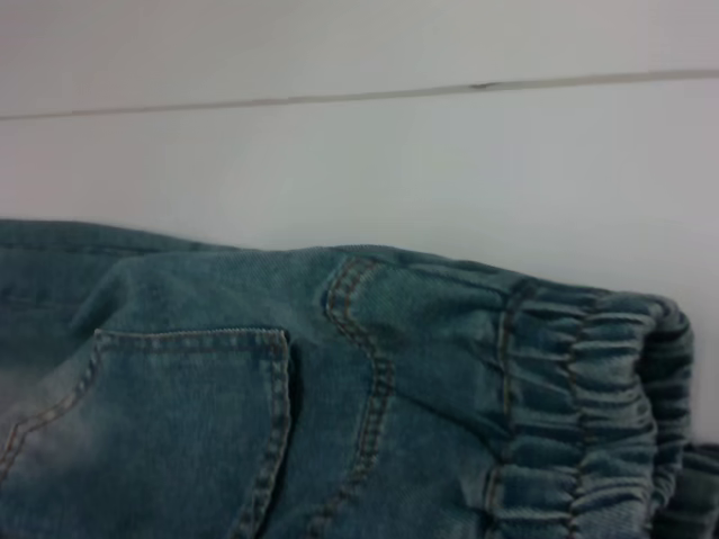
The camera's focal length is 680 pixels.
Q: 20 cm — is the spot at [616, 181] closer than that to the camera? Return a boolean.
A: False
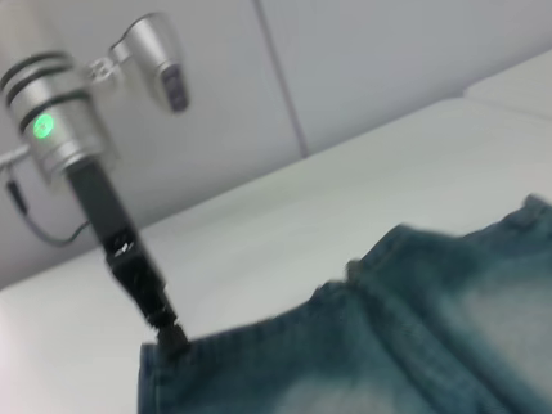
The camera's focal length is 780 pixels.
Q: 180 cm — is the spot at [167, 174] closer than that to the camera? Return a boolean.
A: True
